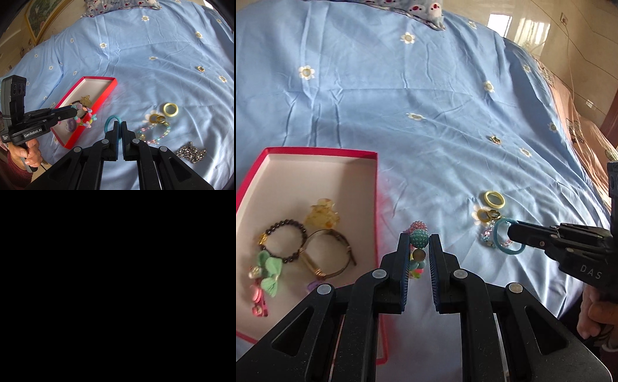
1. So how far away from us is the blue flowered sheet at pixel (146, 50) in this picture?
41.4 cm
2. depth from camera for the spot at (68, 74)
69.6 cm
3. Distance from the blue flowered sheet at pixel (146, 50) to the spot at (74, 47)?
56.3 cm
4. Work out whether the spot at (181, 116) or the spot at (142, 96) is the more distant one.
The spot at (142, 96)
